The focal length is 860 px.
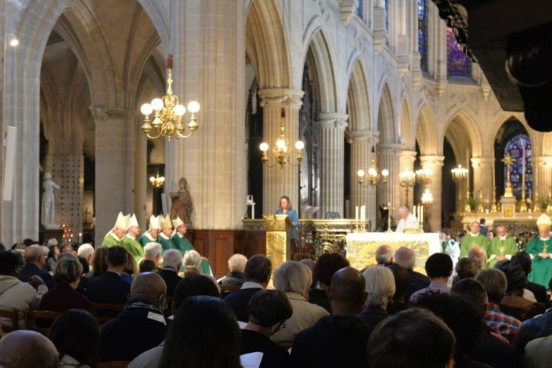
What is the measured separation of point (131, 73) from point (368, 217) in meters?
11.5

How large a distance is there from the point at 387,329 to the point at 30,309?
492 cm

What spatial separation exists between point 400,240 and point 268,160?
732 cm

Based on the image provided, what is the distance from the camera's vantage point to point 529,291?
25.4ft

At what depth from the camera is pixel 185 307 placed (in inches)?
107

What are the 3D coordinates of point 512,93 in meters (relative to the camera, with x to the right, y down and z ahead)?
(0.47, -0.18, 1.70)

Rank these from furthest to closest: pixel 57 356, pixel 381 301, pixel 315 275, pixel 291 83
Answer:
pixel 291 83 > pixel 315 275 > pixel 381 301 > pixel 57 356

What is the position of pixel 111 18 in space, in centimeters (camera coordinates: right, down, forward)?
(-465, -466, 2463)

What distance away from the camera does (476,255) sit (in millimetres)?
8293

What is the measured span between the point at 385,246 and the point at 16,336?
7.91 meters

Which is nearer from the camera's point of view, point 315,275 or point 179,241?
point 315,275

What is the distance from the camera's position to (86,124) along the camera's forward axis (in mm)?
30394

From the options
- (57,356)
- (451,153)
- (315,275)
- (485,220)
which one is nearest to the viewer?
(57,356)

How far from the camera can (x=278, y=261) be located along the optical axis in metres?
18.0

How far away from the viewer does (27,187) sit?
17.9 meters

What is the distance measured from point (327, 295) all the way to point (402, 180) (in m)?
29.5

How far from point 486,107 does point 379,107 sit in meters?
8.52

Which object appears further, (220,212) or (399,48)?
(399,48)

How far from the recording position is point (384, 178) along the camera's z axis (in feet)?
116

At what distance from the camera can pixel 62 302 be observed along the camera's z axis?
20.9 ft

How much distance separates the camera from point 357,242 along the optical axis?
55.1 ft

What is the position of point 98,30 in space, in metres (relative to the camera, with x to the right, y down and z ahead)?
(-5.04, -4.34, 24.77)
